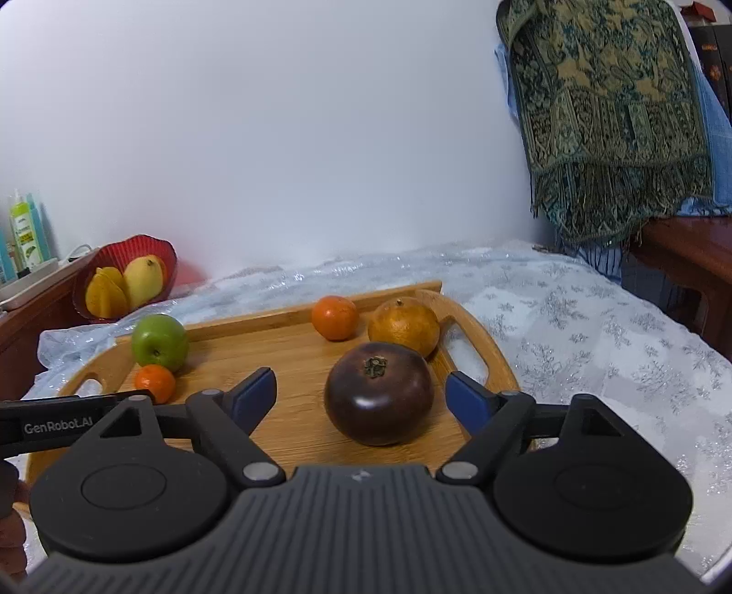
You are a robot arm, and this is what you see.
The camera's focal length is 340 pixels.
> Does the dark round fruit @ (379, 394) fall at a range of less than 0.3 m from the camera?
yes
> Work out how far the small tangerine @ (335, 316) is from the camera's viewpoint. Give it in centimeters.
28.8 cm
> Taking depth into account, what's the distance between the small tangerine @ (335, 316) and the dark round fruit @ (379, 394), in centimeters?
12.3 cm
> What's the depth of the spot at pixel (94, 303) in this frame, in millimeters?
419 mm
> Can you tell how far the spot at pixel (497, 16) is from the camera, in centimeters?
46.9 cm
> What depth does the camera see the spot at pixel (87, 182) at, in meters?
0.554 m
